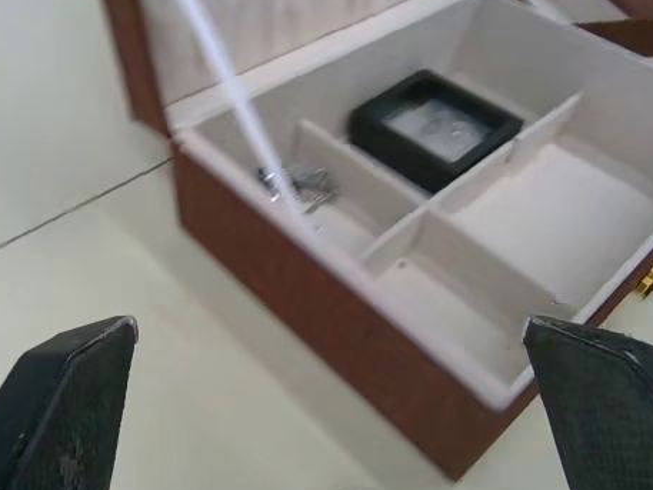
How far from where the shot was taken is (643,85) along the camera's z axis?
302 mm

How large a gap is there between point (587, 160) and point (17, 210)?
303 mm

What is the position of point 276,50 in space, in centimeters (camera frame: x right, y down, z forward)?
(-2.5, -9.5, 28.0)

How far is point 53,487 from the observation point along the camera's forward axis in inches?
2.46

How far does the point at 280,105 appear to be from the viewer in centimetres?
26.7

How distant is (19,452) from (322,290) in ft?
0.490

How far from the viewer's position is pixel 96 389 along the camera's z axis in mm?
77

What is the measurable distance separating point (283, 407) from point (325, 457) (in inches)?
0.97

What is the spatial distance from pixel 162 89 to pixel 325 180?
9.0 cm

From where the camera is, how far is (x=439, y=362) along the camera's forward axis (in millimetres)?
172

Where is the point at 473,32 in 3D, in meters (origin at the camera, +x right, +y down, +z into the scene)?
(0.088, -0.128, 0.355)

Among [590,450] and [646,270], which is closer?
[590,450]

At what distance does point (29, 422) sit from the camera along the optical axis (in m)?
0.060

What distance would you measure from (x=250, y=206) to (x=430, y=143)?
13.7 cm

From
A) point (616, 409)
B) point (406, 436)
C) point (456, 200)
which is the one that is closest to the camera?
point (616, 409)

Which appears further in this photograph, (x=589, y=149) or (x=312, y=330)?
(x=589, y=149)

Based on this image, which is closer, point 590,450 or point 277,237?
point 590,450

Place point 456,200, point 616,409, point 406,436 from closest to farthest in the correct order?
1. point 616,409
2. point 406,436
3. point 456,200

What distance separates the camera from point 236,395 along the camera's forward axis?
213 millimetres

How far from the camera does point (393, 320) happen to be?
18.0 cm

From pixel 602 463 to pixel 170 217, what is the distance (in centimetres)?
23.1

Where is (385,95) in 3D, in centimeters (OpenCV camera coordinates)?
(3.2, -8.3, 32.1)

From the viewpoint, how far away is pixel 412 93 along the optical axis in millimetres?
329
